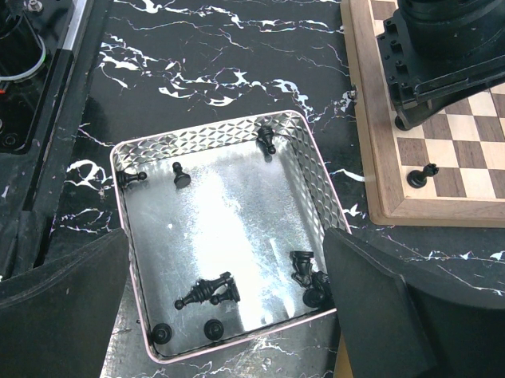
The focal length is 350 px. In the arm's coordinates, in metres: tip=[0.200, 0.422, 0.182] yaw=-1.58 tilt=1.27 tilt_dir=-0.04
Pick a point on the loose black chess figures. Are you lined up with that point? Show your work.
Loose black chess figures: pixel (208, 295)
Spot straight below the gripper: (206, 281)
Gap right in the picture ≈ 0.001 m
Gap up in the picture ≈ -0.010 m
Picture right, in the arm's axes = (cos(yaw), sin(yaw)) = (cos(-1.58), sin(-1.58)) = (-0.009, -1.000)
Picture up, in the arm's axes = (-sin(yaw), cos(yaw)) = (1.000, -0.009)
Move = gap right * picture right + gap up * picture up = 0.001 * (-0.009, -1.000) + (-0.010) * (1.000, -0.009) = (-0.010, -0.001) m
Goal = tip + move = (0.200, 0.422) + (-0.010, -0.001) = (0.190, 0.421) m
Distance to move = sqrt((-0.010)^2 + (-0.001)^2) = 0.010 m
Lined up (within 0.02 m)? 0.010 < 0.02, so yes
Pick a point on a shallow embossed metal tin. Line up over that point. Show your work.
Shallow embossed metal tin: pixel (236, 222)
Spot straight below the gripper: (206, 281)
Gap right in the picture ≈ 0.027 m
Gap up in the picture ≈ 0.054 m
Picture right, in the arm's axes = (cos(yaw), sin(yaw)) = (cos(-1.58), sin(-1.58)) = (-0.009, -1.000)
Picture up, in the arm's axes = (-sin(yaw), cos(yaw)) = (1.000, -0.009)
Move = gap right * picture right + gap up * picture up = 0.027 * (-0.009, -1.000) + 0.054 * (1.000, -0.009) = (0.054, -0.027) m
Goal = tip + move = (0.200, 0.422) + (0.054, -0.027) = (0.254, 0.395) m
Distance to move = sqrt(0.054^2 + (-0.027)^2) = 0.060 m
Lined up already (within 0.02 m)? 0.060 >= 0.02, so no
